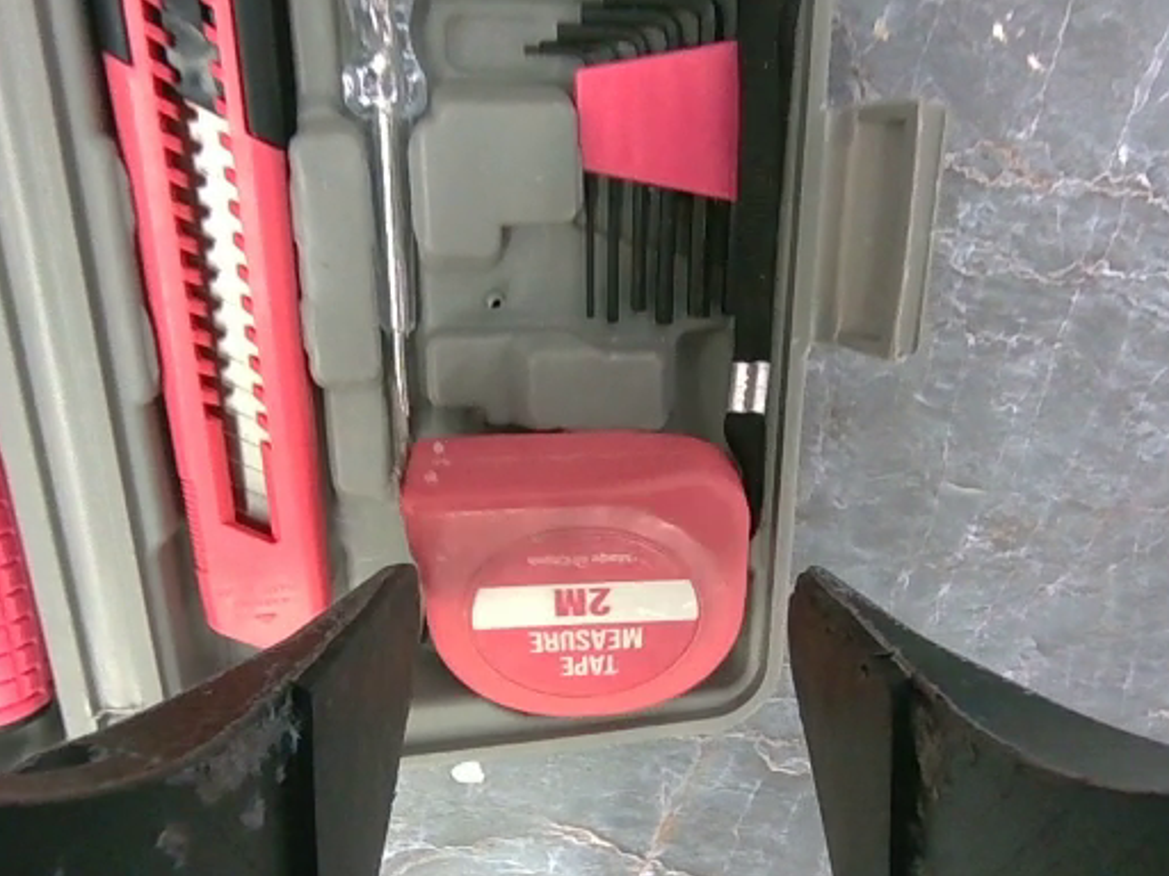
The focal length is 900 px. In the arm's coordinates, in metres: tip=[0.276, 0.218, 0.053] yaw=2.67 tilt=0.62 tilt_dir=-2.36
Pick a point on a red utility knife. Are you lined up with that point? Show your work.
Red utility knife: pixel (190, 10)
Where the gripper would land if lowered straight down: (597, 579)
Offset right in the image ≈ -0.057 m
Offset up in the image ≈ 0.090 m
Image right, in the arm's axes = (cos(yaw), sin(yaw)) = (cos(2.67), sin(2.67)) = (-0.891, 0.454)
Image up, in the arm's axes = (-sin(yaw), cos(yaw)) = (-0.454, -0.891)
Move = offset right × image right + offset up × image up = -0.057 × (-0.891, 0.454) + 0.090 × (-0.454, -0.891) = (0.010, -0.106) m
Goal = tip + move = (0.276, 0.218) + (0.010, -0.106) = (0.286, 0.112) m
Distance to move = √(0.010² + (-0.106)²) = 0.106 m
Lined up (within 0.02 m)? 0.106 ≥ 0.02, so no
